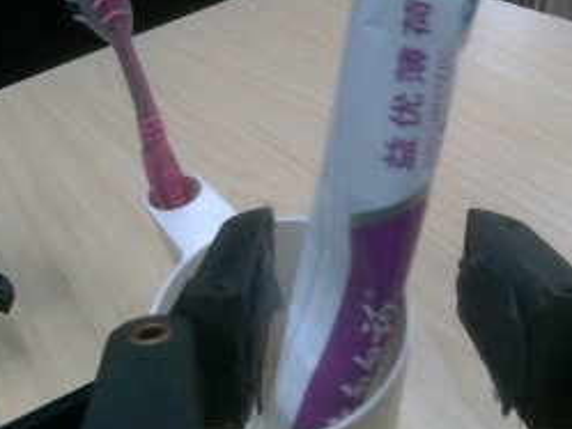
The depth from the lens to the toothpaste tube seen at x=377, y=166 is 0.12 metres.
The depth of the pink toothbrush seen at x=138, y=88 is 0.15 metres.
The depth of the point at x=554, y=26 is 0.43 metres.
